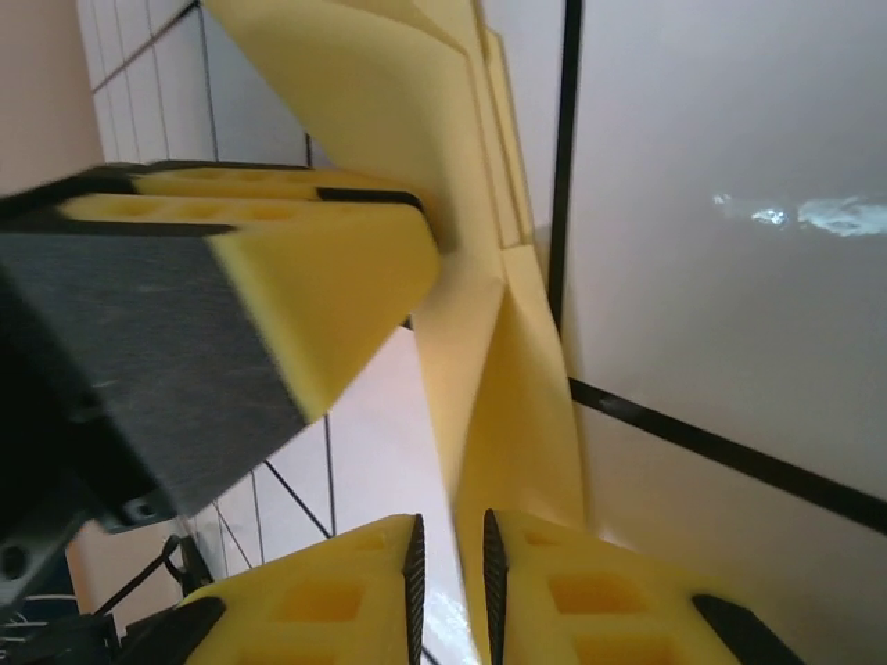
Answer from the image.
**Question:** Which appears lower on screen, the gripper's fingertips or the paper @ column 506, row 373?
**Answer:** the gripper's fingertips

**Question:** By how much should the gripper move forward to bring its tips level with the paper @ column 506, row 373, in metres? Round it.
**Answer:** 0.02 metres

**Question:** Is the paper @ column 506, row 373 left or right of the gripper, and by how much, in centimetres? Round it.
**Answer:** right 1 centimetre

